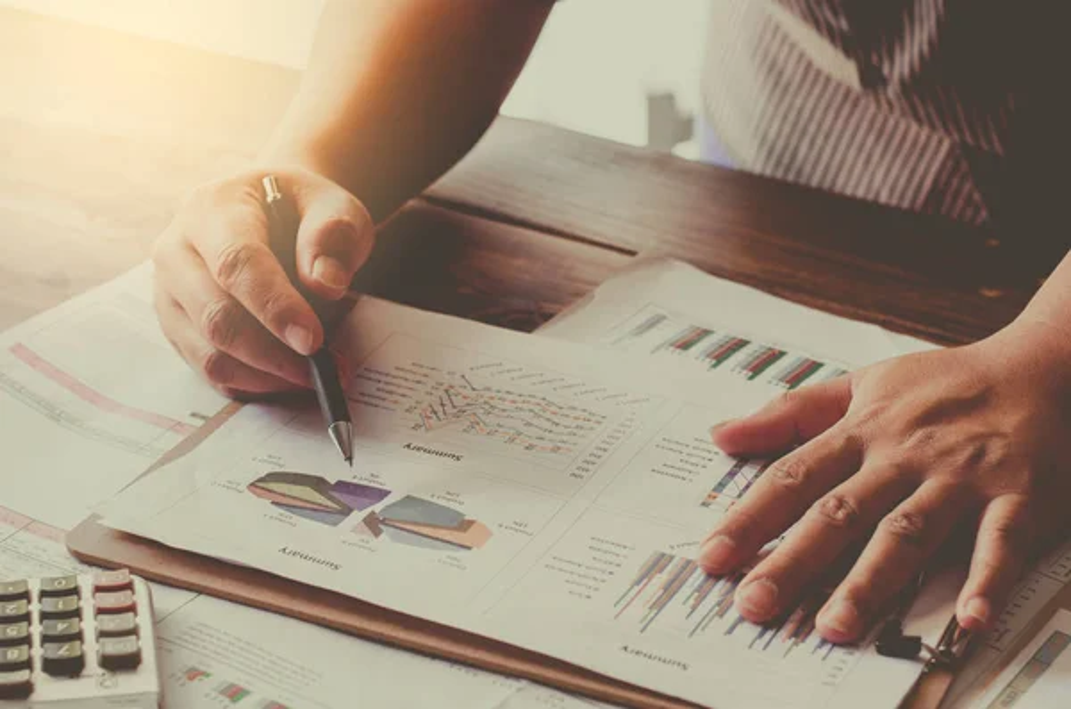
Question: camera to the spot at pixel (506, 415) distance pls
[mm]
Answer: approx. 824 mm

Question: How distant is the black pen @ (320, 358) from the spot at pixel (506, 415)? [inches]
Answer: approx. 3.3 in

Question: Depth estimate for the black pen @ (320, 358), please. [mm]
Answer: approx. 837 mm

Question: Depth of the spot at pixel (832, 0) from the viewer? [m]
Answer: approx. 1.036 m

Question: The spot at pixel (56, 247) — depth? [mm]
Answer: approx. 989 mm

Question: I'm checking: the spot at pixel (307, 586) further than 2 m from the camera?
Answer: no

